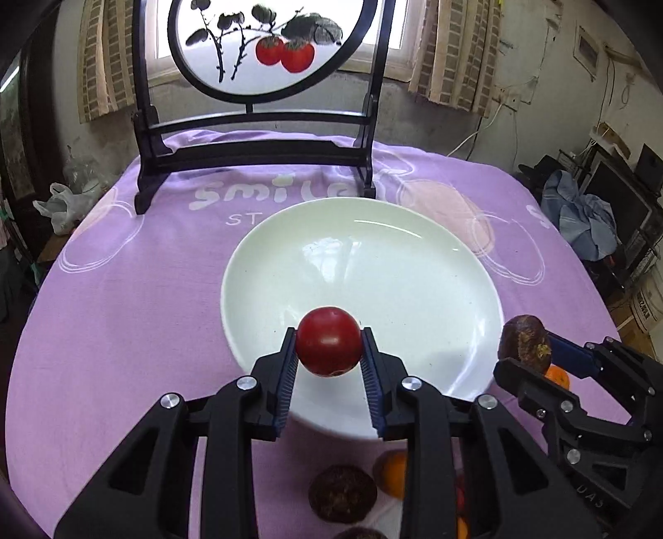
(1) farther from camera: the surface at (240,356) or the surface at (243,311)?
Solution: The more distant is the surface at (243,311).
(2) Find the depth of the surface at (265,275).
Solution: It's about 23.2 centimeters away.
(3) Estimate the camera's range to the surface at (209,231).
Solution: 27.4 centimeters, roughly.
